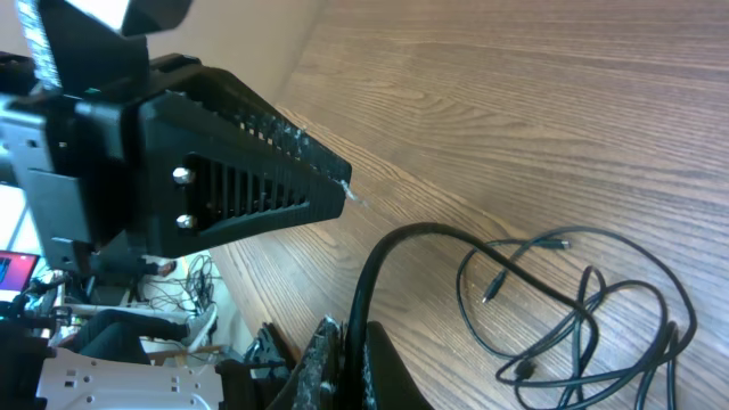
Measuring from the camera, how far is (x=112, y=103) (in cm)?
12.1

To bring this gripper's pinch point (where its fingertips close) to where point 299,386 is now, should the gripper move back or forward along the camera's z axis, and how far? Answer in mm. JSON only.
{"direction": "back", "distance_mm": 33}

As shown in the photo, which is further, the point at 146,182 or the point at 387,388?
the point at 146,182

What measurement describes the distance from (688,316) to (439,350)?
24.3cm

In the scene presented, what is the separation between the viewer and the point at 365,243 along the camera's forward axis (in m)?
0.587

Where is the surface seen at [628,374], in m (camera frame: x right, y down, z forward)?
(0.233, 0.149, 0.319)

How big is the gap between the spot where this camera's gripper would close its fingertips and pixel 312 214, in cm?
7.1

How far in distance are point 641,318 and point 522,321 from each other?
105mm

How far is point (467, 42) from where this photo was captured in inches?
22.09

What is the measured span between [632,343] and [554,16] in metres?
0.393

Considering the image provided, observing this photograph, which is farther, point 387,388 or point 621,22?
point 621,22

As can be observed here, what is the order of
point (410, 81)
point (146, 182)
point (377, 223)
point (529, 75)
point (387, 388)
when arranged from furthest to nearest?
point (410, 81)
point (377, 223)
point (529, 75)
point (146, 182)
point (387, 388)

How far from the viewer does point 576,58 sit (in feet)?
1.424

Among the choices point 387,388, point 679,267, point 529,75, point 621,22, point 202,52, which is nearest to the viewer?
point 387,388

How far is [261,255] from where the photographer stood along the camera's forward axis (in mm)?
791

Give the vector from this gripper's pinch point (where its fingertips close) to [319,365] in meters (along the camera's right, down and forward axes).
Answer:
(-0.008, -0.005, -0.026)

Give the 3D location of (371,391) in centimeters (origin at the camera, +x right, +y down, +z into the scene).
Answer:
(0.2, 3.1, 6.2)

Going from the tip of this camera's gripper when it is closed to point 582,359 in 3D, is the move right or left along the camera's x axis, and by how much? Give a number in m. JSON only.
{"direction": "right", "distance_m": 0.209}

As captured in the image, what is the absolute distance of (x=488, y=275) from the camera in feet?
1.419

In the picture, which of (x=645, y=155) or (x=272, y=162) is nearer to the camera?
(x=272, y=162)

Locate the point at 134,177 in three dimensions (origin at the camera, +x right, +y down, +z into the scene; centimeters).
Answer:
(-8.3, -1.0, 13.4)

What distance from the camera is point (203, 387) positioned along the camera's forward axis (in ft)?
1.373

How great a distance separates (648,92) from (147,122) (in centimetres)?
44.9

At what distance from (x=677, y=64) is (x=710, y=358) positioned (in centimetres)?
27.2

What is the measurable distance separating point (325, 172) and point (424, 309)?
358 millimetres

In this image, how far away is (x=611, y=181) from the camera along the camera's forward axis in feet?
1.220

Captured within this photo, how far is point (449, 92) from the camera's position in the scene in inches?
21.91
